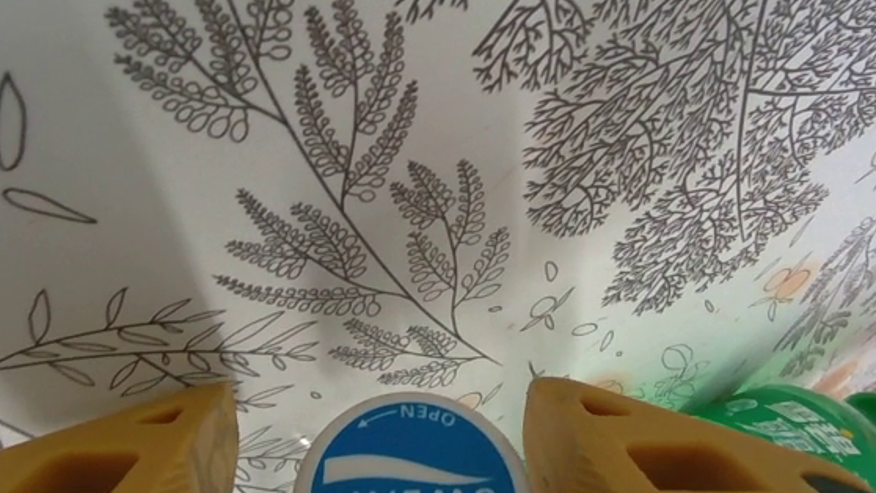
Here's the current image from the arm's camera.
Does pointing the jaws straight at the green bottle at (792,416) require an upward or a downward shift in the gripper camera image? Down
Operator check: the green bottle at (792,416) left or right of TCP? Right
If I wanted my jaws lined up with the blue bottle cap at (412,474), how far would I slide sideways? 0.4 centimeters to the right
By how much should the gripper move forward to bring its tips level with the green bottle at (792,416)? 6.7 centimeters
